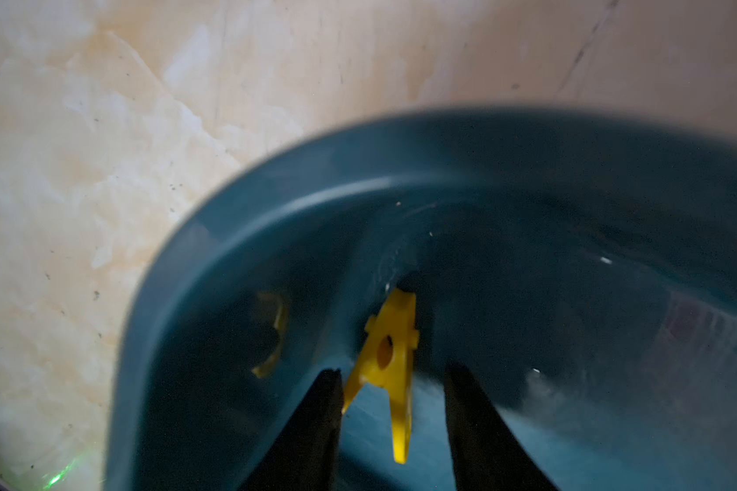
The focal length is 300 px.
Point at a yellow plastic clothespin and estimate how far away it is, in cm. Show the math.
Location: (383, 364)
Edges: (352, 372), (411, 377)
Apparent span = √((411 − 352)² + (377 − 372)²) = 59 px
Real span ≈ 1.9 cm
Depth = focal length × real span ÷ apparent span = 300 × 1.9 ÷ 59 = 9.7 cm
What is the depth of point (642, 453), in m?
0.09
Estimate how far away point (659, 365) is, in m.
0.08
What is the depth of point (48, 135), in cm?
12.5
